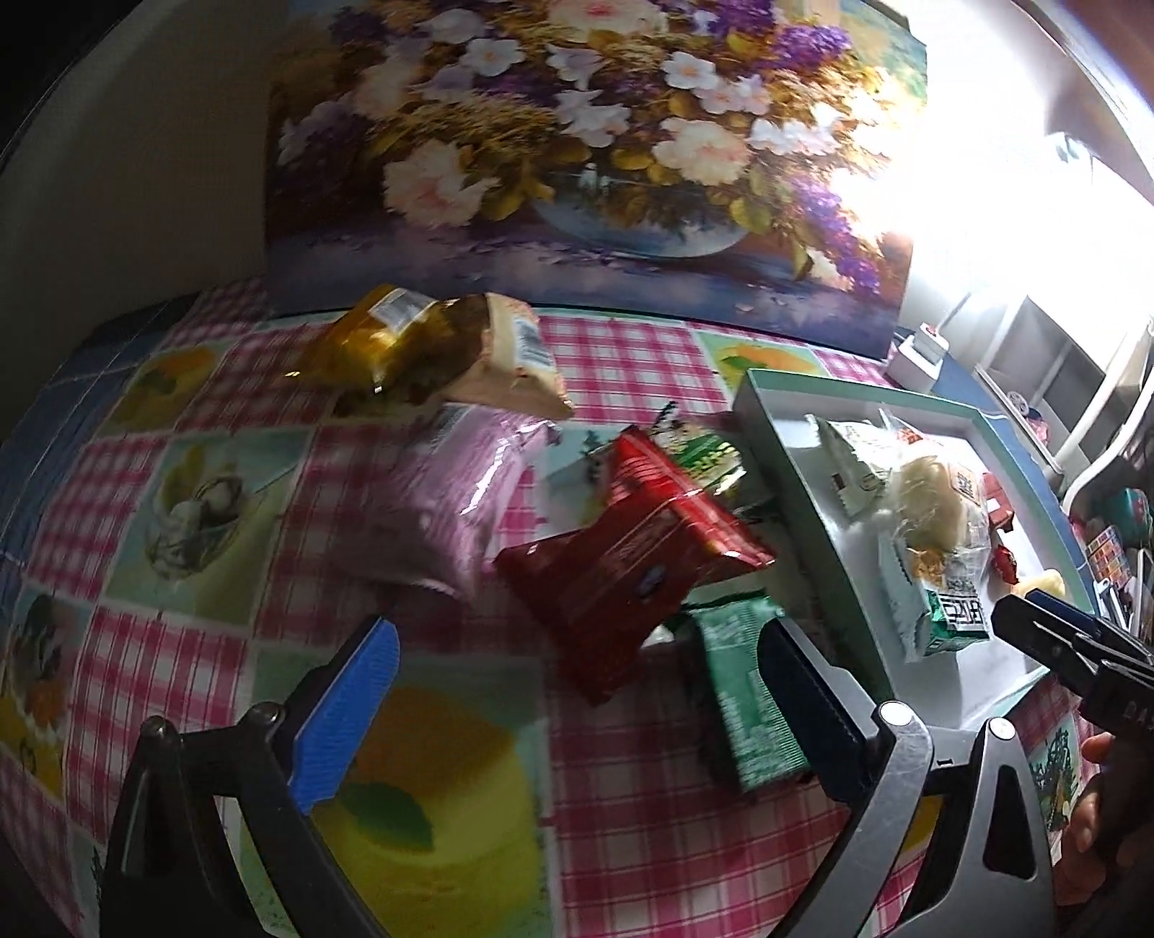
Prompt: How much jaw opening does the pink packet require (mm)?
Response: About 46mm

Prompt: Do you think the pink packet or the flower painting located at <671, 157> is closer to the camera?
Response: The pink packet

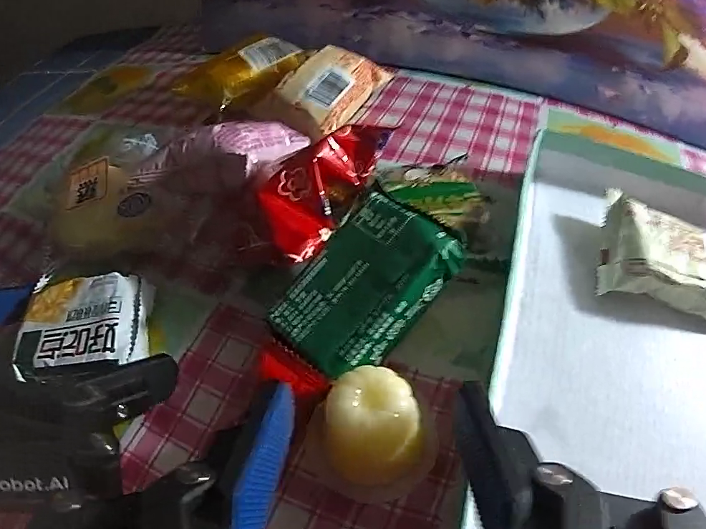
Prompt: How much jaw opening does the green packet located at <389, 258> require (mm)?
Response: About 44mm

